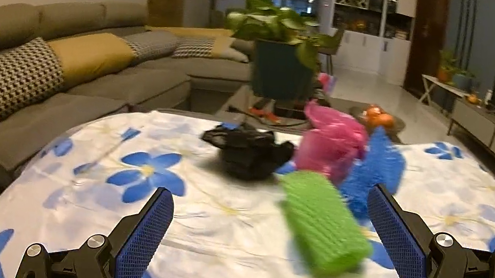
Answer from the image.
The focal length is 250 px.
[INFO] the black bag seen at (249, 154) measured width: 7 centimetres
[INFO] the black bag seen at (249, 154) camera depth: 29 centimetres
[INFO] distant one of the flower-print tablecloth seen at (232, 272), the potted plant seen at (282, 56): the potted plant
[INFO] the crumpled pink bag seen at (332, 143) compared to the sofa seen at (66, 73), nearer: the crumpled pink bag
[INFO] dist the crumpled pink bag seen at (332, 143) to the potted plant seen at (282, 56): 36 centimetres
